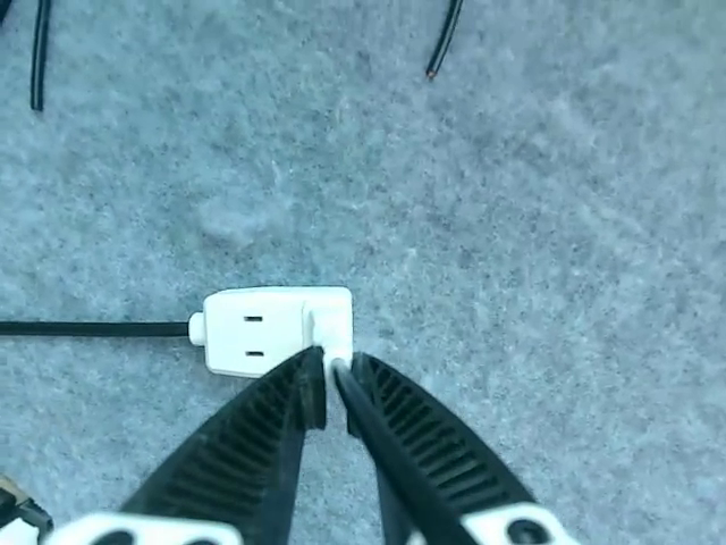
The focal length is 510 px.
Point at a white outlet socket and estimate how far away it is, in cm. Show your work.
Position in the image: (255, 329)
Endpoints: (190, 336), (352, 326)
Span in the image = √((352 − 190)² + (336 − 326)²) = 162 px
Physical span ≈ 5.8 cm
Depth = focal length × physical span / span in the image = 510 × 5.8 / 162 = 18.3 cm
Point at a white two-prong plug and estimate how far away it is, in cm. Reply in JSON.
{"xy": [329, 313], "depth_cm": 16.8}
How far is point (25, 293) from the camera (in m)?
0.192
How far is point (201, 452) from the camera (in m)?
0.090
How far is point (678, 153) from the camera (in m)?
0.179
